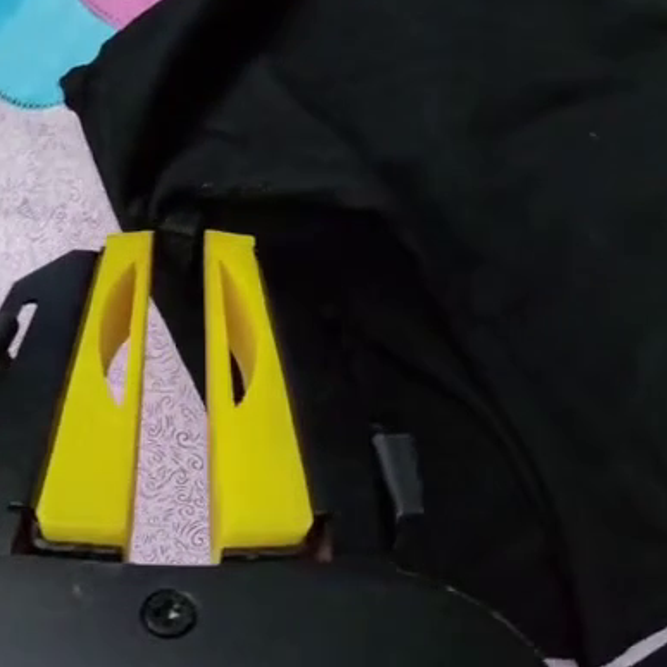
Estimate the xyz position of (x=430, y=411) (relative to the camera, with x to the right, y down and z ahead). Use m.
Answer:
(0.036, 0.029, 0.184)

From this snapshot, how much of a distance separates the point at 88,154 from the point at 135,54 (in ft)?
0.147

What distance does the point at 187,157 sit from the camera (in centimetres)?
16.8

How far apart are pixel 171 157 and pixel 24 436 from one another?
0.133m

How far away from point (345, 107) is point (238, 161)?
0.146ft

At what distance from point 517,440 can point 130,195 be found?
173 millimetres

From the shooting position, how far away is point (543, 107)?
0.166 metres

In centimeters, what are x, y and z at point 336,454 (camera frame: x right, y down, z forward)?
(0.1, 2.0, 8.1)

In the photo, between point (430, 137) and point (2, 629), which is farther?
point (430, 137)

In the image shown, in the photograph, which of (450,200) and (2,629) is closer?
(2,629)

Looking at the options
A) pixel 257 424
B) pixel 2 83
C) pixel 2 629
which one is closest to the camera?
pixel 2 629

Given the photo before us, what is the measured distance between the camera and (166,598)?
5.3 cm

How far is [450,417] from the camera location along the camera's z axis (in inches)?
7.25

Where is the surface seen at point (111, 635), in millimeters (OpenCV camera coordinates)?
(-22, 36, 46)

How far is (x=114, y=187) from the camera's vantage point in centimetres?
16.2

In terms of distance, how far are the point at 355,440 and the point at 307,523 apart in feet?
0.057

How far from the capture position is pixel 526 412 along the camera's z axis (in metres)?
0.181

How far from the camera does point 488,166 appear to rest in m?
0.161

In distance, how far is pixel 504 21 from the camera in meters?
0.154

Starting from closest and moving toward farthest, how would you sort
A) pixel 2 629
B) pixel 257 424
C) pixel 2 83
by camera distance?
1. pixel 2 629
2. pixel 257 424
3. pixel 2 83

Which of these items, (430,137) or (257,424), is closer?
(257,424)

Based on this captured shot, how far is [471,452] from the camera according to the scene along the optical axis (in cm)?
18.5
